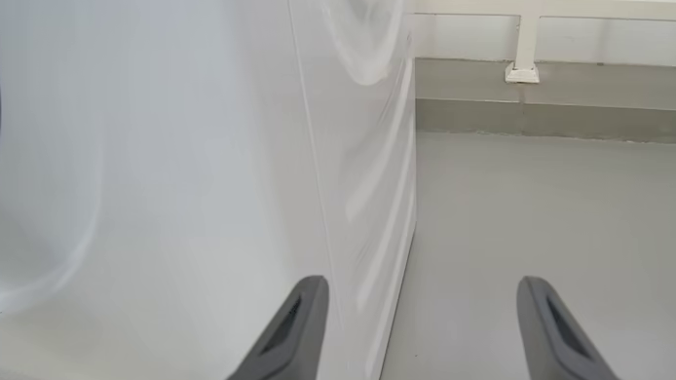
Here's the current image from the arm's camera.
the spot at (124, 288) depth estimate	29 centimeters
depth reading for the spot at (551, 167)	82 centimeters
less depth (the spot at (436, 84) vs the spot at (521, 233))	the spot at (521, 233)
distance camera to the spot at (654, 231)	66 centimeters
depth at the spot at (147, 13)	18 centimeters
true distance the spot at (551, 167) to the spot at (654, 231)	21 centimeters
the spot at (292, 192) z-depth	24 centimeters
